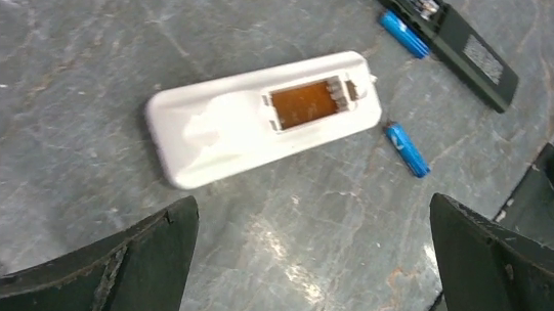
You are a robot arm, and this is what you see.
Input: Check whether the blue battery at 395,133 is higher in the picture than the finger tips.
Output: yes
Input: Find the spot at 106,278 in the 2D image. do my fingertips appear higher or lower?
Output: higher
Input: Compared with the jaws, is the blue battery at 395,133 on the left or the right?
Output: right
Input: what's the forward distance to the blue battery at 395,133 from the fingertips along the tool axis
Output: about 10.1 centimeters
